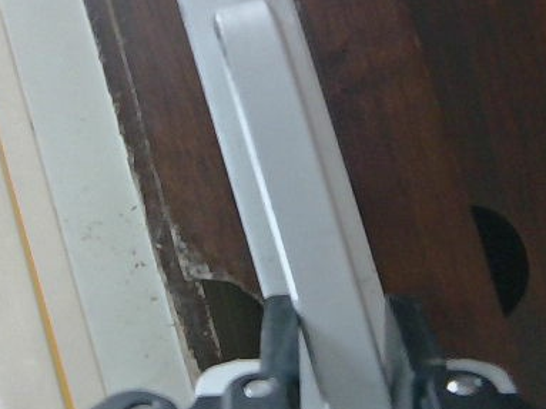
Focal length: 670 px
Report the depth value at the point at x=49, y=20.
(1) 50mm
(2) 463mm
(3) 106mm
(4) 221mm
4
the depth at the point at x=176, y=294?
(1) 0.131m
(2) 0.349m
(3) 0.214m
3
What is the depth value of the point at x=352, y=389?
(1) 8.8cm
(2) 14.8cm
2
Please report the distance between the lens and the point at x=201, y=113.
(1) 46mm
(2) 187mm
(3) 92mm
2
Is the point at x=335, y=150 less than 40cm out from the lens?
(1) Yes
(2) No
1
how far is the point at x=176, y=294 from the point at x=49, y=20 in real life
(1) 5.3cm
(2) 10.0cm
2
